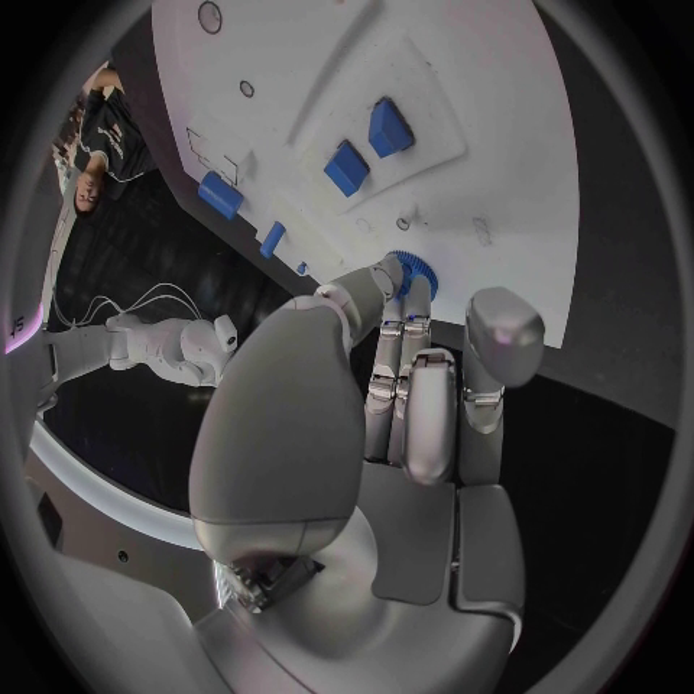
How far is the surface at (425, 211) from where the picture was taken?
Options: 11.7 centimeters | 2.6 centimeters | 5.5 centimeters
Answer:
11.7 centimeters
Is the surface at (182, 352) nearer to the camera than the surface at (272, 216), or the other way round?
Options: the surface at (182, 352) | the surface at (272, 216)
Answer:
the surface at (272, 216)
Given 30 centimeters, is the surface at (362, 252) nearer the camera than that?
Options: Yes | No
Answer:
Yes
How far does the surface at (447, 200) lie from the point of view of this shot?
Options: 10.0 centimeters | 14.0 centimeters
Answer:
10.0 centimeters
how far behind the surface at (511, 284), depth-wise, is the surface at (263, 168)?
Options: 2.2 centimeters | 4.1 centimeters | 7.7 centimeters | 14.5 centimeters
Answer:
4.1 centimeters
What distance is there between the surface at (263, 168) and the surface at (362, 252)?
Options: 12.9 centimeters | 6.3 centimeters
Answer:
12.9 centimeters
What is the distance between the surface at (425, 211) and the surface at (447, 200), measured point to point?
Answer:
1.9 centimeters
